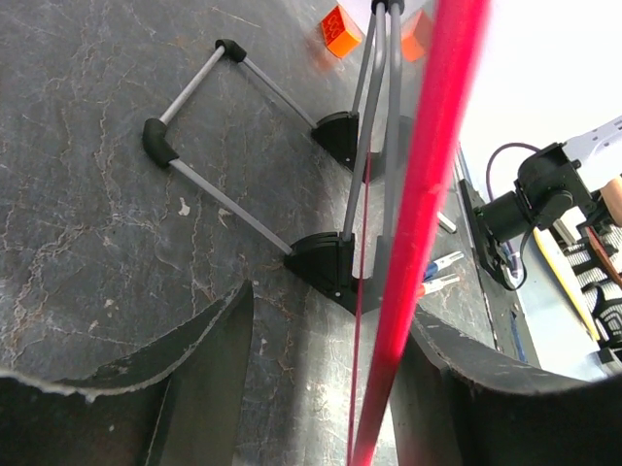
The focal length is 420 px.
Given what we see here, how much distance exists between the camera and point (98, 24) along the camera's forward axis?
22.9 cm

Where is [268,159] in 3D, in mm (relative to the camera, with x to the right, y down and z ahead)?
(-29, -50, 289)

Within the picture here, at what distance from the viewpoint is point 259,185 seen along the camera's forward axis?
26.5 centimetres

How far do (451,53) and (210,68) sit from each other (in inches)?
10.55

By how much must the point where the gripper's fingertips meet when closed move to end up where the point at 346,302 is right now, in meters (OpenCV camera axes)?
(0.020, 0.024, 0.113)

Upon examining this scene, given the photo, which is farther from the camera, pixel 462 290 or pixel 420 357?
pixel 462 290

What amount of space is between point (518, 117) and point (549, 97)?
2.49 inches

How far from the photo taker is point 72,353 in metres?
0.140

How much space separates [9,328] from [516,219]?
1.926ft

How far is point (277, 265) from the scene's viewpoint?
24.0 centimetres

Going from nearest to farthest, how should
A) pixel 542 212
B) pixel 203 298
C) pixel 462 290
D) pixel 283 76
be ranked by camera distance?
pixel 203 298
pixel 283 76
pixel 462 290
pixel 542 212

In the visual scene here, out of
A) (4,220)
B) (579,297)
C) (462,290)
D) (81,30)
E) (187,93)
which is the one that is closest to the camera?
(4,220)

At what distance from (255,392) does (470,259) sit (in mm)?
402

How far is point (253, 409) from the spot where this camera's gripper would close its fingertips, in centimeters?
7.0

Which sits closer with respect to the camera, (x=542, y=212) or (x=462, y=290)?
(x=462, y=290)

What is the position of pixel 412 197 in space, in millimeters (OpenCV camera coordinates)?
(16, -5, 65)

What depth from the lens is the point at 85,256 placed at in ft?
0.523

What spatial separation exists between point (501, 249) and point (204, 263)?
0.509m

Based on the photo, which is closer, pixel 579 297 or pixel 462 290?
pixel 462 290

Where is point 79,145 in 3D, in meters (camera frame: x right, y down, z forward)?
(-0.099, -0.038, 0.182)

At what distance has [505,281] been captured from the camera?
554mm

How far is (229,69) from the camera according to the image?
1.016ft

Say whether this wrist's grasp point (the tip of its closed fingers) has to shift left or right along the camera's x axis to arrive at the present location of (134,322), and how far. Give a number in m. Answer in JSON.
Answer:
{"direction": "left", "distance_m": 0.069}

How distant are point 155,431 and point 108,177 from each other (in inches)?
5.87

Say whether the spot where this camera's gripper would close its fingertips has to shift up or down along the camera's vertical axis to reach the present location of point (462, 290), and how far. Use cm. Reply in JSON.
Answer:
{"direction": "down", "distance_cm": 4.3}

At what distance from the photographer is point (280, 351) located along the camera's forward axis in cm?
20.9

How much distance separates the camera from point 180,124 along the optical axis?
9.36 inches
